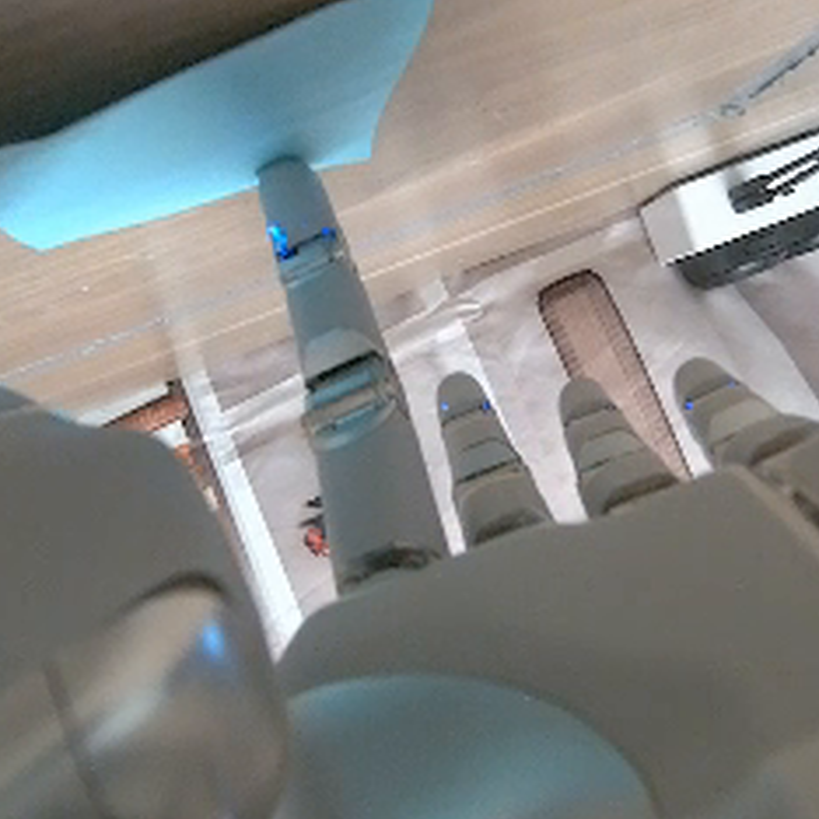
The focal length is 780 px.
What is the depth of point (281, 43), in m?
0.113
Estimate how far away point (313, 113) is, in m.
0.146
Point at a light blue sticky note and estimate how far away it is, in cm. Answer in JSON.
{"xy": [166, 152], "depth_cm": 13.9}
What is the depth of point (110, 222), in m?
0.165
